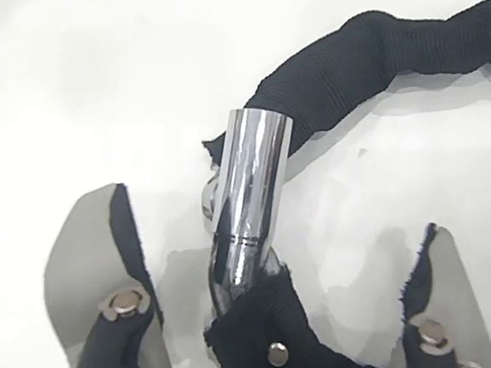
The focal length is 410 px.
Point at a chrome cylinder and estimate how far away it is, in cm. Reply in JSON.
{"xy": [248, 197], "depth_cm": 11.1}
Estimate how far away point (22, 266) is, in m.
0.146
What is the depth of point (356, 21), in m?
0.142
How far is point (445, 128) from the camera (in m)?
0.147
